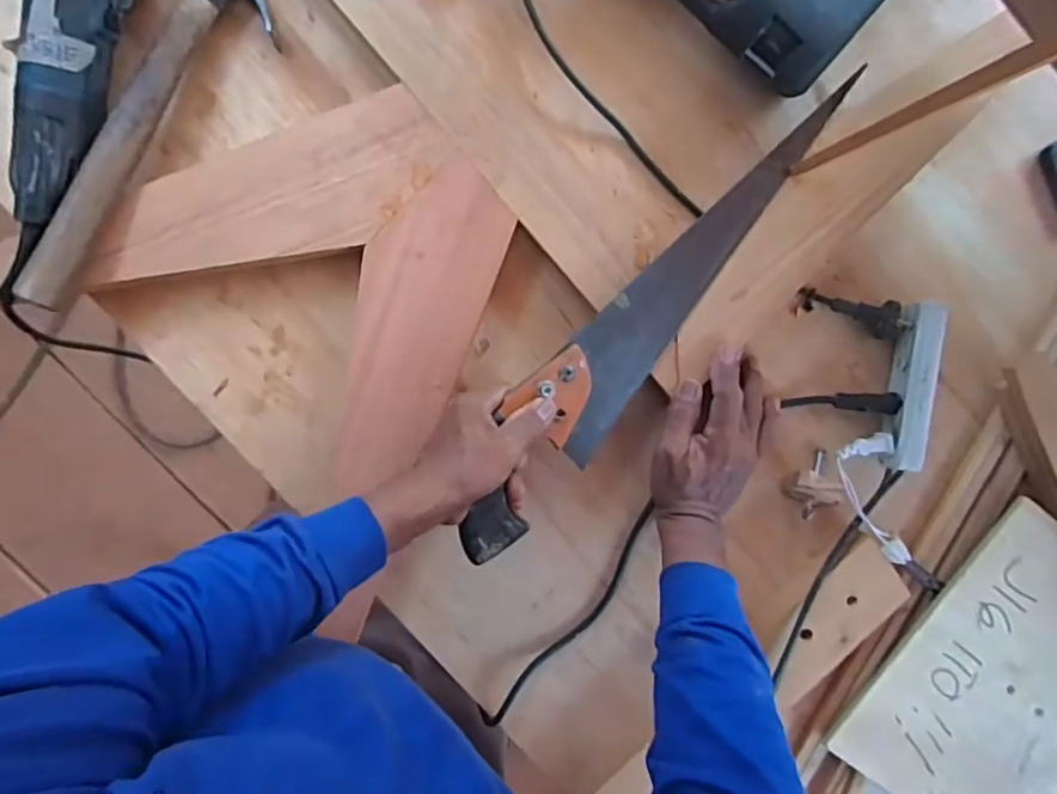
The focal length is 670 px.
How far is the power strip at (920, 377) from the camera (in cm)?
58.1
